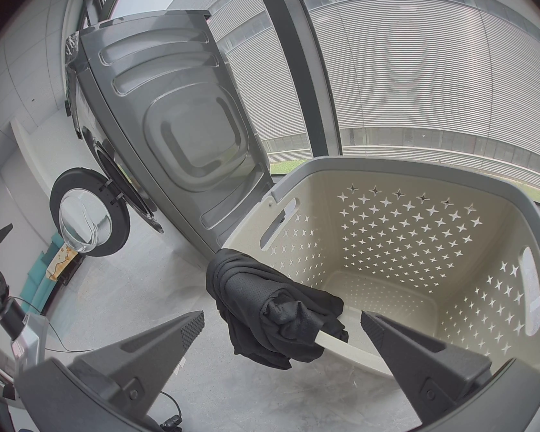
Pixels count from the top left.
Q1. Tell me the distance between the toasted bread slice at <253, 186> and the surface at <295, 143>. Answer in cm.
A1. No toasted bread slice in view, so I can't say.

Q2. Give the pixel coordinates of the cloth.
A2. <265, 310>

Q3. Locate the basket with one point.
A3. <420, 168>

